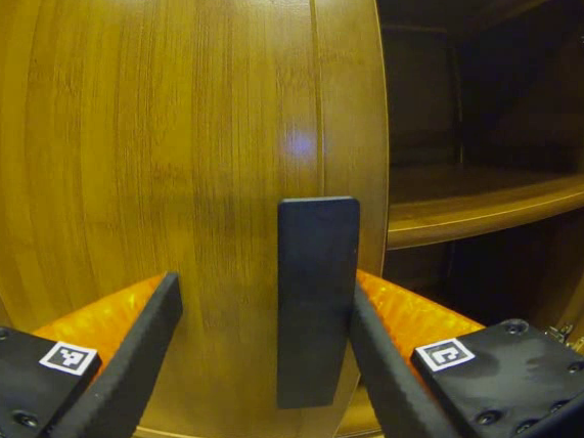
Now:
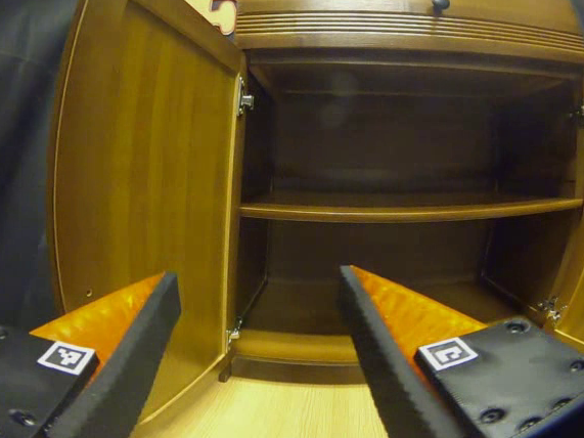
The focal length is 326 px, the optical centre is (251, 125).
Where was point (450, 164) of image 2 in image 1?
[391, 125]
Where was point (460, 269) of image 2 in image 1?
[417, 271]
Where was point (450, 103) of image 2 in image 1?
[385, 39]
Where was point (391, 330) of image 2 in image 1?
on the gripper
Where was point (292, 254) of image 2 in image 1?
hidden
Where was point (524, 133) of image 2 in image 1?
[501, 76]
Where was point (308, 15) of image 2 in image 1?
out of view
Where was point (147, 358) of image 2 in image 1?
on the gripper
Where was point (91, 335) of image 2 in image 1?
on the gripper
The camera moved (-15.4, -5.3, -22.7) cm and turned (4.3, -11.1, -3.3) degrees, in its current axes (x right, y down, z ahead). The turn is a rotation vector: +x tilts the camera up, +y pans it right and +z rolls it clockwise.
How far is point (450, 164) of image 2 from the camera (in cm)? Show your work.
In image 1: (391, 125)
Lens distortion: too large to triangulate
Depth ≈ 67.6 cm
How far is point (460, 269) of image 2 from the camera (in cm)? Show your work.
In image 1: (417, 271)
Lens distortion: too large to triangulate
Depth ≈ 63.2 cm
